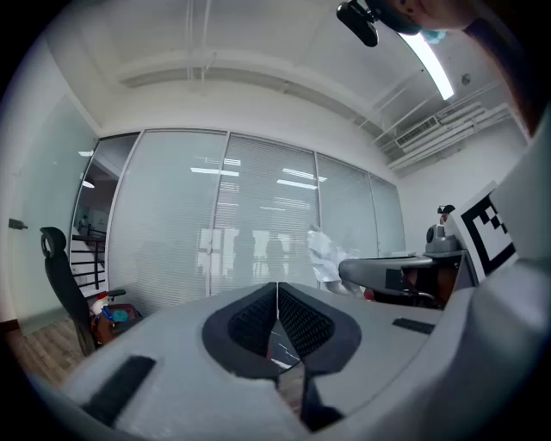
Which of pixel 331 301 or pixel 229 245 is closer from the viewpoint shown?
pixel 331 301

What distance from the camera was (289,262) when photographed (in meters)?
1.213

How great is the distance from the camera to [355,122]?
2.089m

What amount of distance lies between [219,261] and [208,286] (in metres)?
0.233

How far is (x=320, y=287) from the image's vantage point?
1.252m

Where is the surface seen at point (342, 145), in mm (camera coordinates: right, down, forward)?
(1069, -1181, 1804)

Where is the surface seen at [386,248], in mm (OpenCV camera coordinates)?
(1807, 483, 1710)

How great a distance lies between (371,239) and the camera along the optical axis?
5.314 ft

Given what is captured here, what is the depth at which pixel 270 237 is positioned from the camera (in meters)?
1.204

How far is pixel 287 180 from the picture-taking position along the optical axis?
4.509 feet

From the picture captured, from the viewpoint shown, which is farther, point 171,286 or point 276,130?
point 276,130

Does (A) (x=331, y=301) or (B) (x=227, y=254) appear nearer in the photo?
(A) (x=331, y=301)

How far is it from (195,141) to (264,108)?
1.060m

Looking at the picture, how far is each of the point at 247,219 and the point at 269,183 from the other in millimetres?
439

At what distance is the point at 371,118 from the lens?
1780 mm

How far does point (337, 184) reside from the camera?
158.7 centimetres

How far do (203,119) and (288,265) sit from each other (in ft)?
6.279

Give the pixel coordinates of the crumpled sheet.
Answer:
[325,257]
